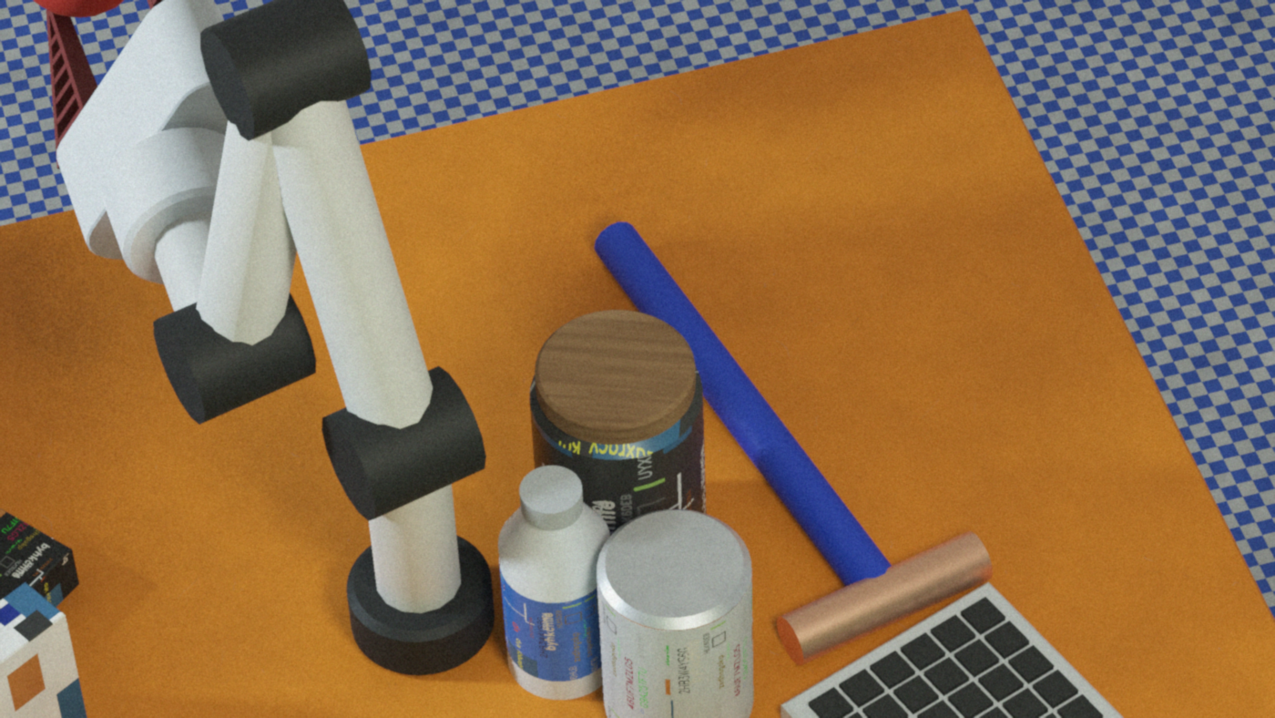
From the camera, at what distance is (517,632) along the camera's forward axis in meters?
2.02

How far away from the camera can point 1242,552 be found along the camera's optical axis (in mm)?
3059

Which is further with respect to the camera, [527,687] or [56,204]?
[56,204]

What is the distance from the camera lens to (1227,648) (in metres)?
2.06

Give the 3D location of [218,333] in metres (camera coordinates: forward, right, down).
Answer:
(1.958, -0.199, -0.012)

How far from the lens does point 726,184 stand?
228.2 centimetres

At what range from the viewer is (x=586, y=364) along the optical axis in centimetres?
200.7

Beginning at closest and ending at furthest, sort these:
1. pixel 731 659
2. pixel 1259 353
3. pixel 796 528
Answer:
1. pixel 731 659
2. pixel 796 528
3. pixel 1259 353

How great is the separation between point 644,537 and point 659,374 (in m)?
0.08

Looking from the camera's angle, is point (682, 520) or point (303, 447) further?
point (303, 447)

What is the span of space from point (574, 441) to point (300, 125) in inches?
8.70

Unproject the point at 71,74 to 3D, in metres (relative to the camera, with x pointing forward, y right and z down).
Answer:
(2.127, -0.292, -0.147)

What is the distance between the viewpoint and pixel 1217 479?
3.11 metres

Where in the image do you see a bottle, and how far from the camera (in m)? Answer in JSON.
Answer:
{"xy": [553, 586], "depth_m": 1.980}

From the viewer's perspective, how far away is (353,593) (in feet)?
6.73

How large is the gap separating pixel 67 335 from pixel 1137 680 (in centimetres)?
60.7

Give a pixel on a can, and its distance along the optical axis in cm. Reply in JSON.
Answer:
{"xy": [676, 619], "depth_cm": 194.0}

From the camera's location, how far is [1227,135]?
10.989 ft

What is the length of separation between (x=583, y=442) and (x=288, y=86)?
0.24 m
